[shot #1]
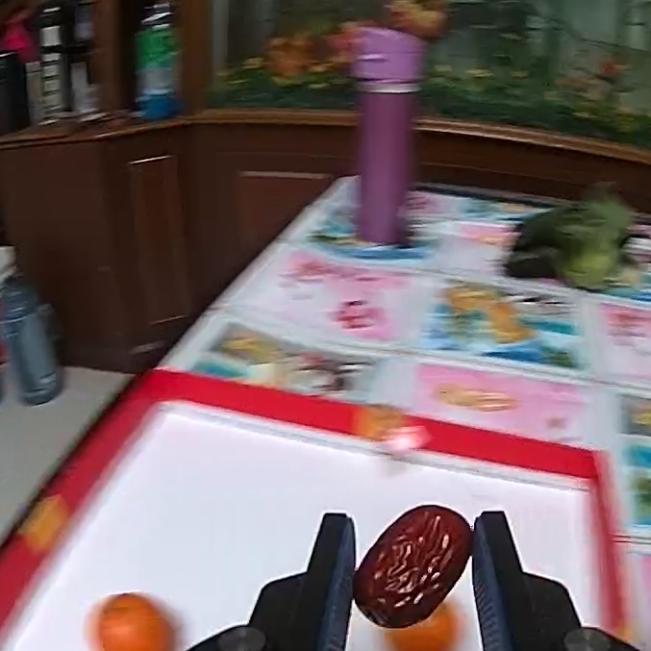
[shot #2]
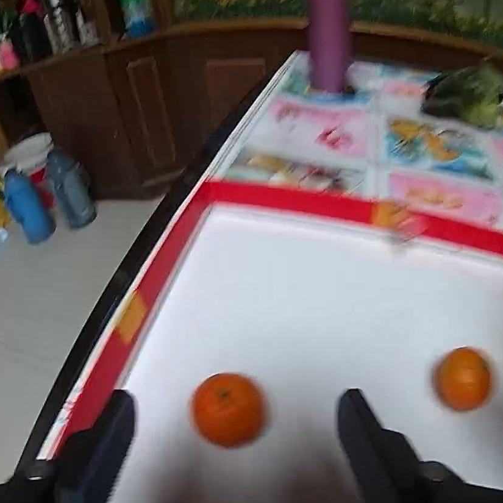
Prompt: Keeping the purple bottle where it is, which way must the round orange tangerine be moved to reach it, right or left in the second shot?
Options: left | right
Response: right

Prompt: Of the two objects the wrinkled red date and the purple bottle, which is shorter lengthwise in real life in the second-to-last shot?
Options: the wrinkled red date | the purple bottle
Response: the wrinkled red date

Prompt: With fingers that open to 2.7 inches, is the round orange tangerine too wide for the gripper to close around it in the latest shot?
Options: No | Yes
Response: No

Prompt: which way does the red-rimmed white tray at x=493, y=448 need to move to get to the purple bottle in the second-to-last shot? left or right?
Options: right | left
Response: left

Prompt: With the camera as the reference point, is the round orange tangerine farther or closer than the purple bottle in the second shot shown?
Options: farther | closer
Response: closer

